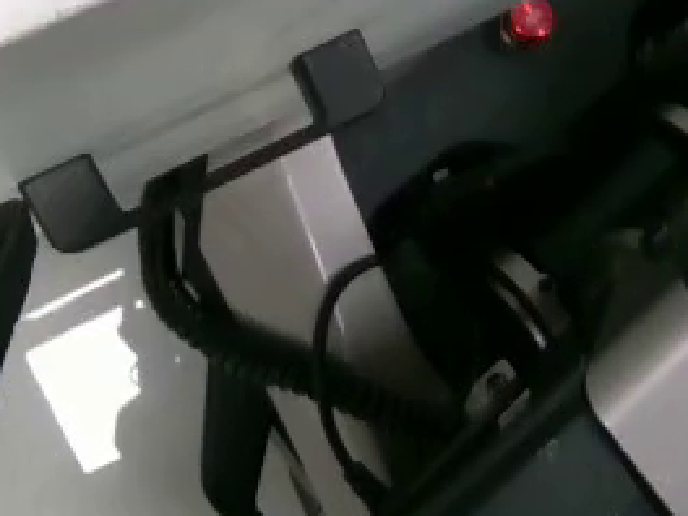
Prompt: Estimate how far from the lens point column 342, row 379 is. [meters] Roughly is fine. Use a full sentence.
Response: From where the picture was taken, point column 342, row 379 is about 0.42 m away.

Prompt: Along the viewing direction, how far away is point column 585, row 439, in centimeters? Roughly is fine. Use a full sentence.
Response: Point column 585, row 439 is at a depth of 22 cm.

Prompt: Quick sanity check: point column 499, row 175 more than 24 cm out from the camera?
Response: Yep

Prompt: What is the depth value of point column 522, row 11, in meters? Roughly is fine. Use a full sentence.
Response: The depth of point column 522, row 11 is 0.44 m.

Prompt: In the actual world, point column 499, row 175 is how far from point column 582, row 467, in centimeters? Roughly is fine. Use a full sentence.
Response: Point column 499, row 175 and point column 582, row 467 sit about 25 cm from each other.

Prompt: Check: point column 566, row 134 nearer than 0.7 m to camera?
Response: Yep

